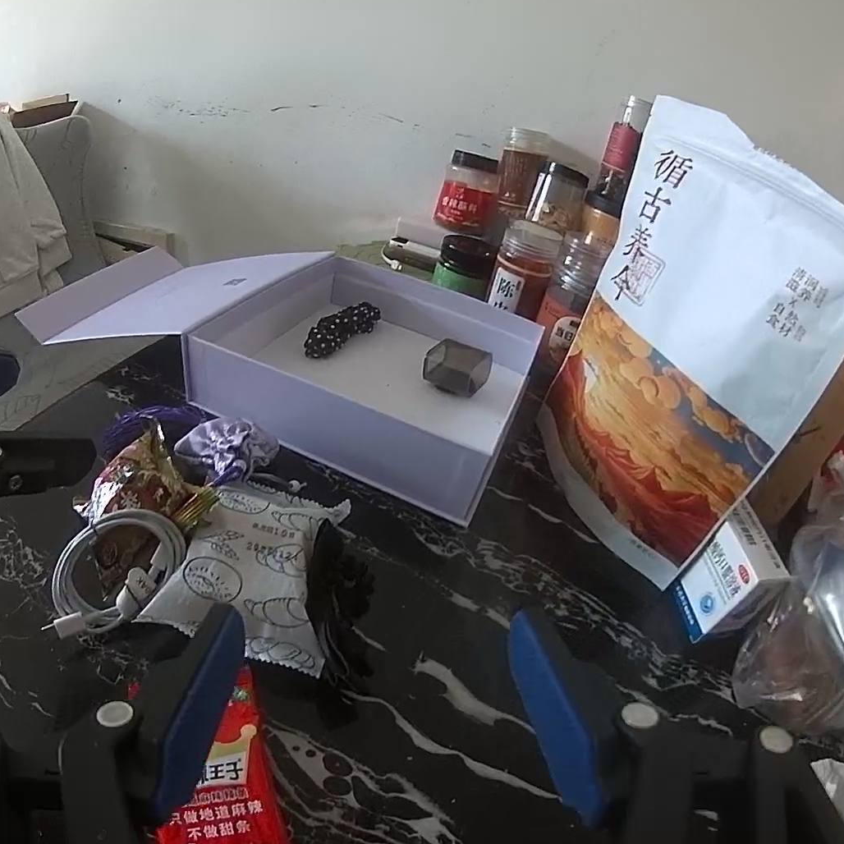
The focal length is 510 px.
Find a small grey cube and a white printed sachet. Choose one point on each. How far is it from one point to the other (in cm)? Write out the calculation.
Small grey cube: pixel (456, 368), depth ≈ 40.2 cm
White printed sachet: pixel (256, 577), depth ≈ 22.7 cm
Gap in the image plane ≈ 18.2 cm
Depth gap = 40.2 - 22.7 = 17.5 cm
Total distance = sqrt(gap in the image plane^2 + depth gap^2) = sqrt(18.2^2 + 17.5^2) = 25.2 cm
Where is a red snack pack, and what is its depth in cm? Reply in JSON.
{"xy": [222, 823], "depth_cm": 16.6}
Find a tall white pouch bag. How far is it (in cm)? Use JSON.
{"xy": [722, 346], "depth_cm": 22.9}
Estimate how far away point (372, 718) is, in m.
0.22
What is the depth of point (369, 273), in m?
0.48
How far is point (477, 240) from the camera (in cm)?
54.6
